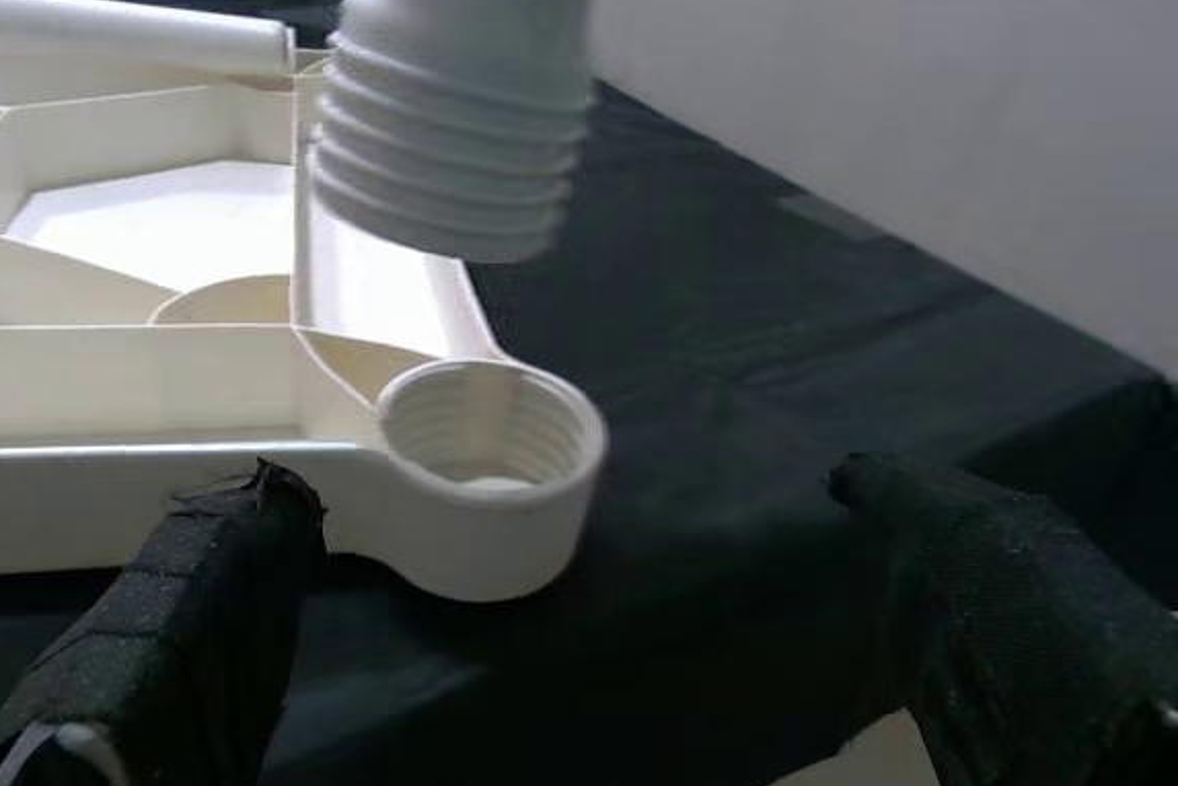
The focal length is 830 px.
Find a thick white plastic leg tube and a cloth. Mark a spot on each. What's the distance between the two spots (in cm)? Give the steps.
Thick white plastic leg tube: at (453, 103), depth ~ 13.5 cm
Cloth: at (471, 756), depth ~ 17.4 cm
Gap in the image plane ~ 12.2 cm
Depth gap = 17.4 - 13.5 = 3.9 cm
Total distance = sqrt(gap in the image plane**2 + depth gap**2) = sqrt(12.2**2 + 3.9**2) = 12.8 cm
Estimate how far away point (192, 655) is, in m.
0.07
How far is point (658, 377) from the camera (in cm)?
27.7
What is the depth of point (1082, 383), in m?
0.32
